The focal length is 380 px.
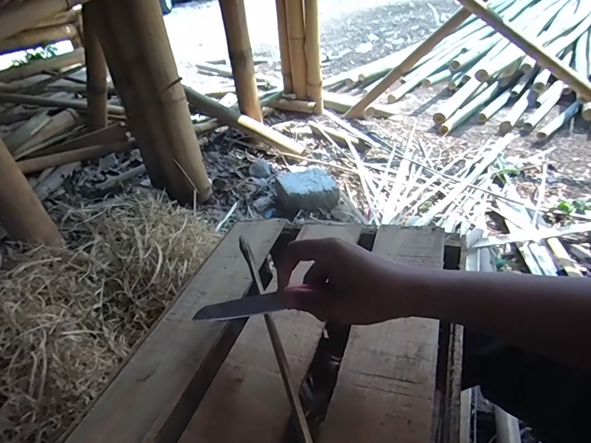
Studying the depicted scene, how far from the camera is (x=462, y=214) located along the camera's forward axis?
1.224 meters

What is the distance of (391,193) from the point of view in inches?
57.75

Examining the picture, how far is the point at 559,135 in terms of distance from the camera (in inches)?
68.48

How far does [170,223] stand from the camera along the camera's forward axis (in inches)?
44.45

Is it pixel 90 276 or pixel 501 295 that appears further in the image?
pixel 90 276

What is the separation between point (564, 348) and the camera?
0.328 metres

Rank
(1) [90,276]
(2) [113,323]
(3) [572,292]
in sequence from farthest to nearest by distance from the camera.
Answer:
1. (1) [90,276]
2. (2) [113,323]
3. (3) [572,292]

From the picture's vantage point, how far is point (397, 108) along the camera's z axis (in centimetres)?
218.2

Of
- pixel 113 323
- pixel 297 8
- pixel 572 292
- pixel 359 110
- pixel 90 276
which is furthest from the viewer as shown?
pixel 359 110

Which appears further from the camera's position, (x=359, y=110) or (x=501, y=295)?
(x=359, y=110)

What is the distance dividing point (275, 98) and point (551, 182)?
1.401 m

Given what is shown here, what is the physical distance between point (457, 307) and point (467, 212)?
3.309ft

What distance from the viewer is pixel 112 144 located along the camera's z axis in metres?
1.351

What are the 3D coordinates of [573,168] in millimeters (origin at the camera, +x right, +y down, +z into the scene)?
(1135, -219, 1532)

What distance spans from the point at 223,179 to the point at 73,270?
0.723m

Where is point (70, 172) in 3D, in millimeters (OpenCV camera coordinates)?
(-990, -215, 1653)

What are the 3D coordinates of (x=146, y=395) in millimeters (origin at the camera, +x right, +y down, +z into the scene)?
(-157, 184, 397)

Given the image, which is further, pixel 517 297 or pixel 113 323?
pixel 113 323

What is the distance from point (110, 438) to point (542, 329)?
1.353ft

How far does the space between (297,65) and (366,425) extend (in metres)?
1.979

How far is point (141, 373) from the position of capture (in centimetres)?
42.0

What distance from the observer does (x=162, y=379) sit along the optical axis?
41.0 centimetres

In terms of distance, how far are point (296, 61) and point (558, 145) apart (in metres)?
1.323
